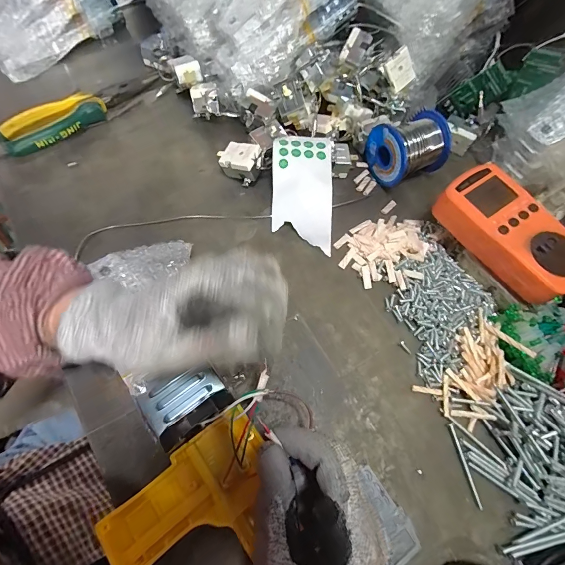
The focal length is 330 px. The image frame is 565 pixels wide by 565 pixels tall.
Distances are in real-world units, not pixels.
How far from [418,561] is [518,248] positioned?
0.829 feet

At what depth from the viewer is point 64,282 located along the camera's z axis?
229mm

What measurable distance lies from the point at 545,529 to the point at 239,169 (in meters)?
0.397

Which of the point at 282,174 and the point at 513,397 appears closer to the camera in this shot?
the point at 513,397

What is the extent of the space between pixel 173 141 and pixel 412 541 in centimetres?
44.5

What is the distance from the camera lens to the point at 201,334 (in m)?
0.183

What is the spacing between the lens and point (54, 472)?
1.186ft

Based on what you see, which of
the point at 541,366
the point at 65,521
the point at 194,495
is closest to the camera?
the point at 194,495

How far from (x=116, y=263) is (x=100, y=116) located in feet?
0.679

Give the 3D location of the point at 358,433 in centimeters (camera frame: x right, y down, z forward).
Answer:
(6.3, 12.5, 27.1)

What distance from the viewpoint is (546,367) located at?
10.62 inches

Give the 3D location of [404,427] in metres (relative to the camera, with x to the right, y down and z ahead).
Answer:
(0.103, 0.122, 0.275)

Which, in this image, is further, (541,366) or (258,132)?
(258,132)

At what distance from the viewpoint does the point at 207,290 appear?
182 millimetres

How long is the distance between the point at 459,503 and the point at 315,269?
0.225 metres

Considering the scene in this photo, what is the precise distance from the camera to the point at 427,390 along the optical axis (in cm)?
28.6

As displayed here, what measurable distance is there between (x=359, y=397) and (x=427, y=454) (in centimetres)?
6.9

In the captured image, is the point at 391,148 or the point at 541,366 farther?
the point at 391,148

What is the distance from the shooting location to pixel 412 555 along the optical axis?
0.240m

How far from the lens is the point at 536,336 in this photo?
0.276 metres

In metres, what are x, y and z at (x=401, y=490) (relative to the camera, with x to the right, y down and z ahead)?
(0.094, 0.163, 0.256)

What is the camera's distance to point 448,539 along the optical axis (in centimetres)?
24.5

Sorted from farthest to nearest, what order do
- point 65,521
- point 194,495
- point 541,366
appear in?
point 65,521 → point 541,366 → point 194,495
